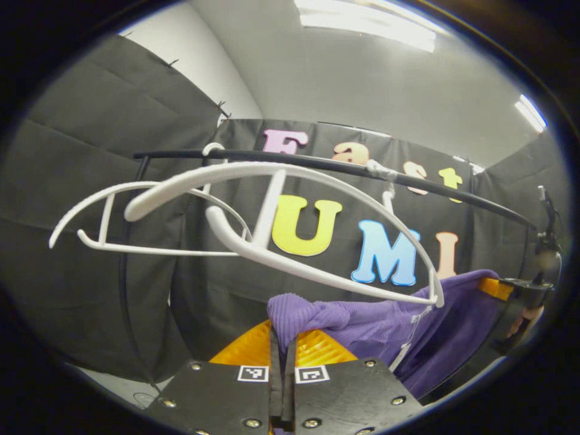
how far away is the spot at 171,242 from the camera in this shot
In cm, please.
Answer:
Roughly 85.1cm.
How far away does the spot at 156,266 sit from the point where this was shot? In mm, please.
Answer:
Close to 769mm.
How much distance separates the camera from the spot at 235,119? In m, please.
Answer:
It's roughly 1.184m from the lens.
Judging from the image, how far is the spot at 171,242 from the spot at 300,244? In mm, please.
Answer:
658mm
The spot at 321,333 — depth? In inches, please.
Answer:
I'd estimate 4.3in.
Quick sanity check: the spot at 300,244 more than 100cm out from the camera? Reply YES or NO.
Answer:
NO
